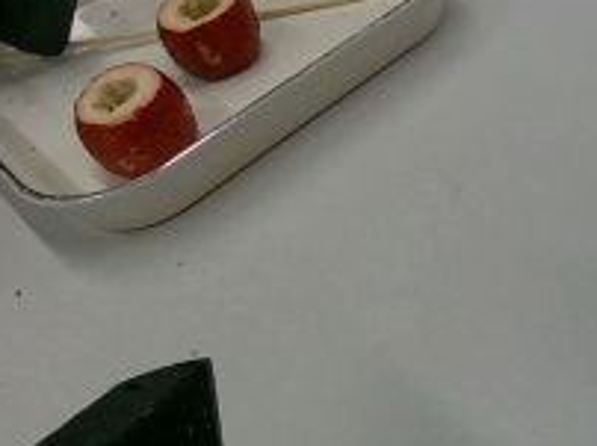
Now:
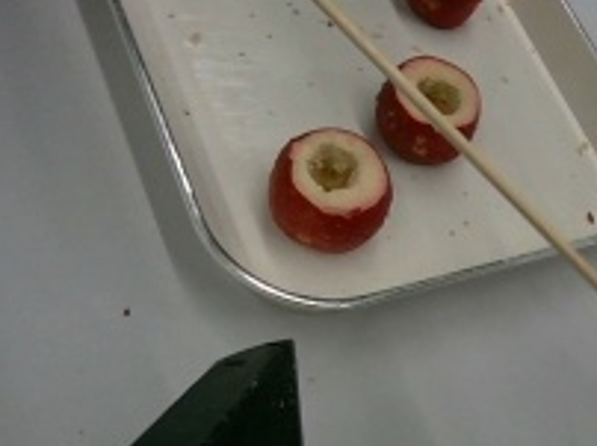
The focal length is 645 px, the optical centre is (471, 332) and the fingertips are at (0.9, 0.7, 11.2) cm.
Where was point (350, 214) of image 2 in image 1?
[134, 114]
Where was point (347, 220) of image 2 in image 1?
[135, 121]
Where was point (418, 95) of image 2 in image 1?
[179, 17]
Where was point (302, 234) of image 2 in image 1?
[122, 161]
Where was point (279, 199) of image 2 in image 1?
[86, 142]
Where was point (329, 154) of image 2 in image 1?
[109, 88]
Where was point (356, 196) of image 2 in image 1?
[136, 100]
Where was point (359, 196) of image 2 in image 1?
[138, 98]
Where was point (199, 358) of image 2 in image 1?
[86, 312]
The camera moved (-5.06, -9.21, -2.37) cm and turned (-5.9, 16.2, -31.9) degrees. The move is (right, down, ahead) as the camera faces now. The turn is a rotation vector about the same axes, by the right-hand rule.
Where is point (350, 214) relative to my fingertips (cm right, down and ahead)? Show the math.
In image 1: (134, 114)
Lens distortion: small
Without the rotation = (134, 114) rotated by (5.9, -16.2, 31.9) degrees = (83, -253)
Shift in y = -253 - 214 = -467 px
Pixels from centre = -253 - 332 = -585 px
Depth = (focal length × move down - pixels from centre × move ahead) / shift = (645 × (-9.21) - (-585) × (-2.37)) / (-467) = (-5940.45 - 1386.45) / (-467) = -7326.9 / (-467) = 15.7 cm
Right of the camera = (x - centre x) × depth / focal length = (350 - 471) × 15.7 / 645 = -2.9 cm
Down from the camera = (y - centre y) × depth / focal length = (214 - 332) × 15.7 / 645 = -2.9 cm
From the fingertips = (right, down, depth) - fingertips = (-2.9, -2.9, 15.7) - (0.9, 0.7, 11.2) = (-3.8, -3.6, 4.5) cm
Would the fingertips close on that exact spot? no
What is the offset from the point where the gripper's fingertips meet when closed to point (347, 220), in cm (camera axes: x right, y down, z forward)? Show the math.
In image 1: (135, 121)
Lens distortion: small
Without the rotation = (135, 121) rotated by (5.9, -16.2, 31.9) degrees = (79, -244)
Shift in y = -244 - 220 = -464 px
Pixels from centre = -244 - 332 = -576 px
Depth = (focal length × move down - pixels from centre × move ahead) / shift = (645 × (-9.21) - (-576) × (-2.37)) / (-464) = (-5940.45 - 1365.12) / (-464) = -7305.57 / (-464) = 15.7 cm
Right of the camera = (x - centre x) × depth / focal length = (347 - 471) × 15.7 / 645 = -3.0 cm
Down from the camera = (y - centre y) × depth / focal length = (220 - 332) × 15.7 / 645 = -2.7 cm
From the fingertips = (right, down, depth) - fingertips = (-3.0, -2.7, 15.7) - (0.9, 0.7, 11.2) = (-3.9, -3.4, 4.5) cm
Would the fingertips close on that exact spot? no
